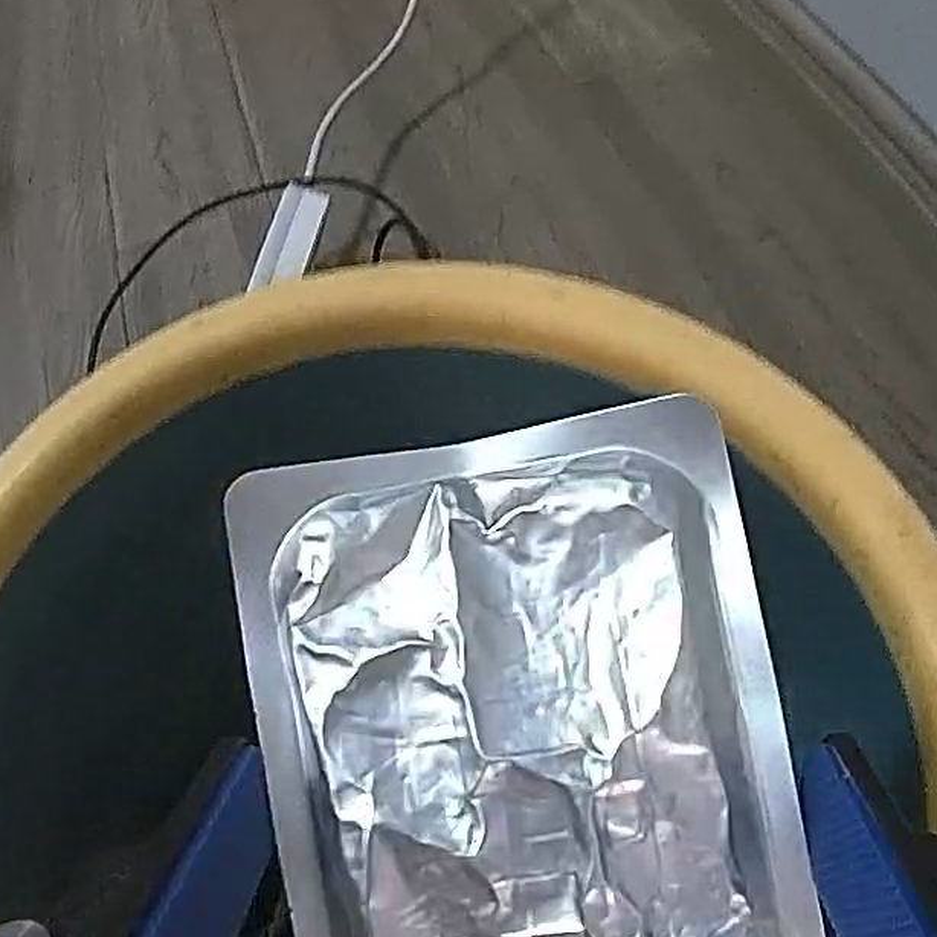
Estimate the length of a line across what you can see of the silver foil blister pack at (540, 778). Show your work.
True span ≈ 6.5 cm
Edge pixels: (276, 826), (785, 734)
Apparent span = √((785 − 276)² + (826 − 734)²) = 517 px
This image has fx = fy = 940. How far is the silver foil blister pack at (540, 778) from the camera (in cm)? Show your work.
Distance from the camera = focal length × true span ÷ apparent span = 940 × 6.5 ÷ 517 = 11.8 cm
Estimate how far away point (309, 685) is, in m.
0.114
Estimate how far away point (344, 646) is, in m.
0.115
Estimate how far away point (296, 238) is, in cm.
50.1
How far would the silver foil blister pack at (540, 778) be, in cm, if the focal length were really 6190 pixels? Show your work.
Distance from the camera = focal length × true span ÷ apparent span = 6190 × 6.5 ÷ 517 = 77.8 cm
